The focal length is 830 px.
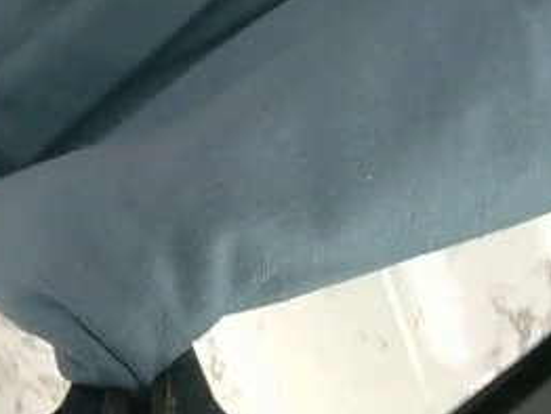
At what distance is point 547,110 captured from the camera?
0.18 meters

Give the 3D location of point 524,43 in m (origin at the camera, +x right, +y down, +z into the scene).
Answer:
(0.048, -0.032, 0.174)

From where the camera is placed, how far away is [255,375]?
0.37 m

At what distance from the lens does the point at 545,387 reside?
19.61 inches

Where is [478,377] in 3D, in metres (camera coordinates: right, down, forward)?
(0.108, 0.093, 0.461)

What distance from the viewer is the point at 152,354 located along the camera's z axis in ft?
0.41

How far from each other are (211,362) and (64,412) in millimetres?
252

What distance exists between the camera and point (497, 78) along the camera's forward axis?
0.17 meters

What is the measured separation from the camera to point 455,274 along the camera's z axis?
0.42m

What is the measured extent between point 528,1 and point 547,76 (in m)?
0.02

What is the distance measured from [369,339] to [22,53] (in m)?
0.24

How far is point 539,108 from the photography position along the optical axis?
175mm

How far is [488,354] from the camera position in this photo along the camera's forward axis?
46.0 centimetres

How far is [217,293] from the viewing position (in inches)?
5.45

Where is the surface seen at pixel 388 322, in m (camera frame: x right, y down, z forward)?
(0.052, 0.056, 0.403)
